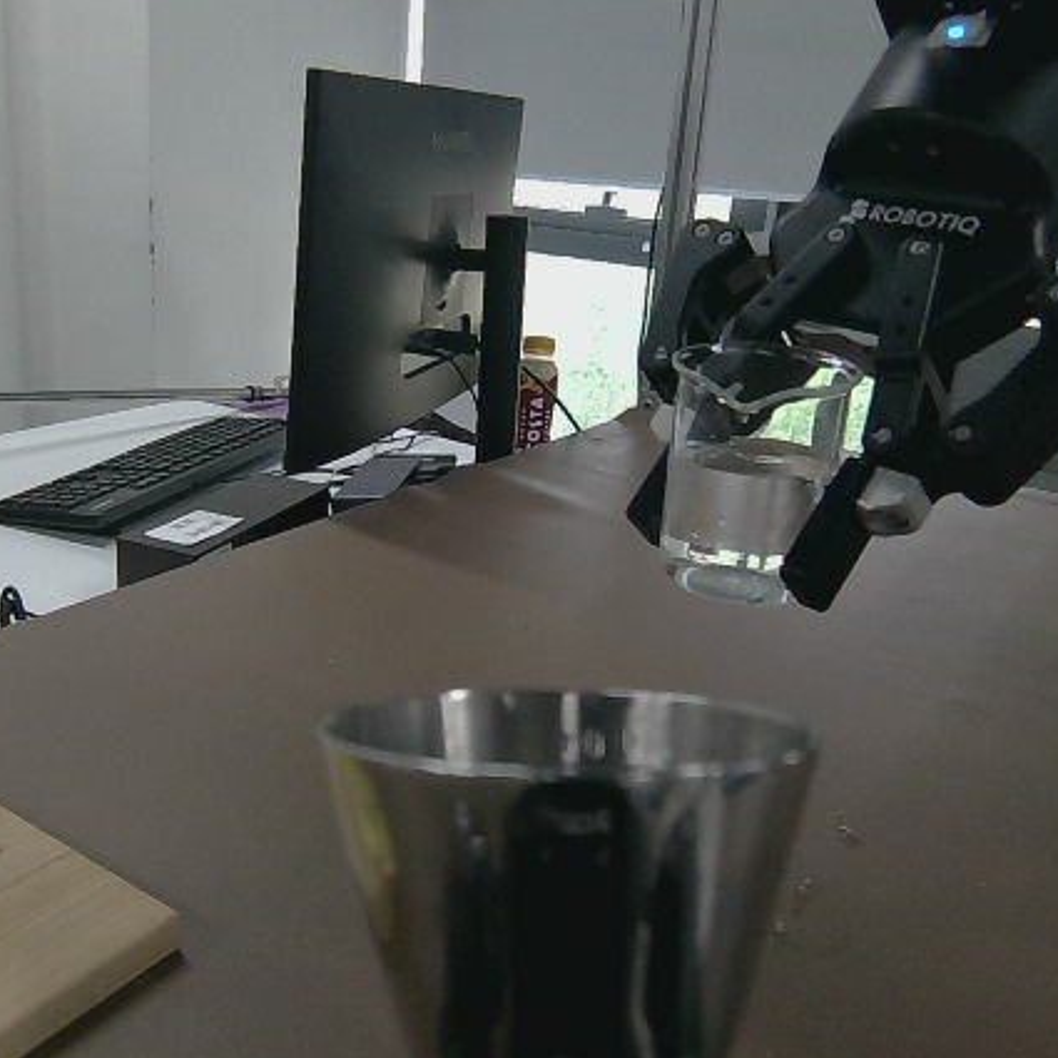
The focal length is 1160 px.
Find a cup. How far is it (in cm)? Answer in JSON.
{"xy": [566, 857], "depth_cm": 15.7}
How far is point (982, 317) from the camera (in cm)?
31.6
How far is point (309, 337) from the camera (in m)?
0.919
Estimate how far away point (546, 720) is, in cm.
21.0
